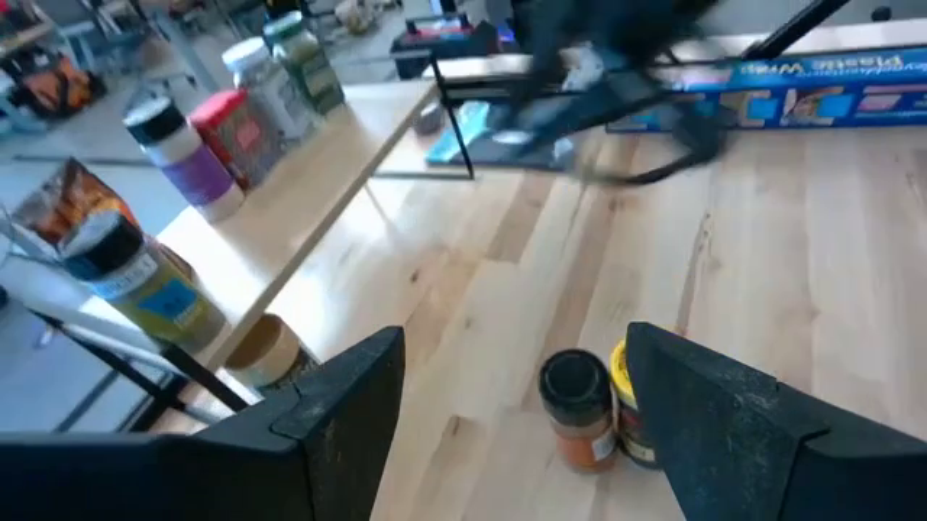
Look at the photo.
How should I move, left or right, to get my gripper in line with the black lid at (574, 384)?
Answer: right
What depth would a depth sensor at the camera report for the black lid at (574, 384)?
Answer: approx. 11.4 inches
what's the forward distance to the dark lid at (152, 120) from the fingertips along the approach axis
Answer: approx. 12.2 inches
The black lid at (574, 384): does the gripper go up or down in its camera picture to point straight at it?
Answer: down
Should the jaws be shifted right to match up with the dark lid at (152, 120)? Yes or no?
Answer: no
